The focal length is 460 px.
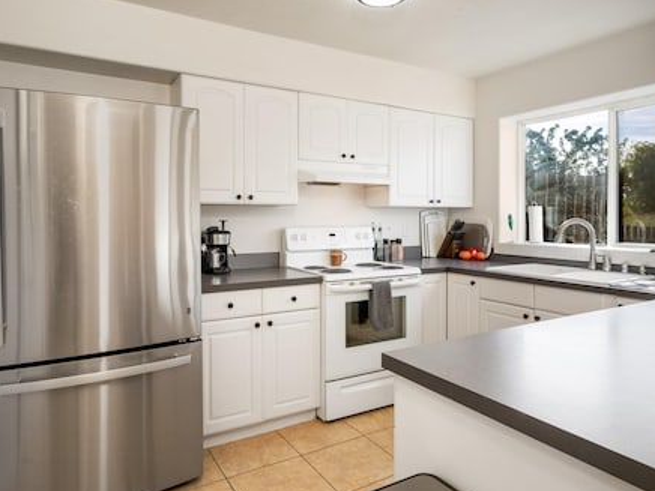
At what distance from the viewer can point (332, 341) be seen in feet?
9.35

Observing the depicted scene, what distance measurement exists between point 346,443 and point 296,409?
360 mm

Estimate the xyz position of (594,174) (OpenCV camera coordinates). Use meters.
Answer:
(1.97, -0.53, 3.33)

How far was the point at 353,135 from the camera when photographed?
10.8 feet

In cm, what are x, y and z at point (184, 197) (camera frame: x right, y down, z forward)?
(-67, -23, 214)

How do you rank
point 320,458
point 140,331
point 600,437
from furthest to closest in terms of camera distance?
1. point 320,458
2. point 140,331
3. point 600,437

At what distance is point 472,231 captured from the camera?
12.8 feet

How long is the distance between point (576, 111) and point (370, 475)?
9.59 feet

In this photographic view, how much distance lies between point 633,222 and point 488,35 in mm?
1622

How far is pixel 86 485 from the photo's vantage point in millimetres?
1977

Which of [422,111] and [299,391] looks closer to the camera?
[299,391]

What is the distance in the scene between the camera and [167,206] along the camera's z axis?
2099 mm

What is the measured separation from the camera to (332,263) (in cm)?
341

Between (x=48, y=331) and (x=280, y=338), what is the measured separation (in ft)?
3.96

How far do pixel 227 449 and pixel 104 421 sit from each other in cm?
81

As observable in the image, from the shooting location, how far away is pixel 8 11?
222 cm

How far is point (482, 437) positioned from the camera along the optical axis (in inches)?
38.5

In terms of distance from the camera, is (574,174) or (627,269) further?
(574,174)

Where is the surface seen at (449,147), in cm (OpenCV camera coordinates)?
(103, -83, 380)

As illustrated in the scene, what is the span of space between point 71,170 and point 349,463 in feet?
6.30

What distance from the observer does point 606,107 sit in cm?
321

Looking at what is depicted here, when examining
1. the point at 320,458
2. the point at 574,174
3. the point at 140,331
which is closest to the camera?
the point at 140,331

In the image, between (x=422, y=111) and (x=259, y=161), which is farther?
(x=422, y=111)
